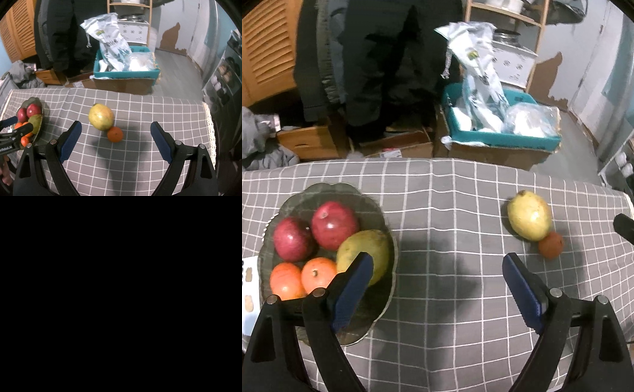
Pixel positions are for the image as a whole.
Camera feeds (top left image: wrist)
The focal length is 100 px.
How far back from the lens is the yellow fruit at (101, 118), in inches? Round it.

9 inches

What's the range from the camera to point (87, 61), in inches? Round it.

24 inches

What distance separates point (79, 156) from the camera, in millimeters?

221 millimeters

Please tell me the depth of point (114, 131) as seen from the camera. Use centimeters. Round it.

24 centimeters

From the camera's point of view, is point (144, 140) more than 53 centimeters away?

No

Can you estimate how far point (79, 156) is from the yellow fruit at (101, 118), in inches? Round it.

5 inches

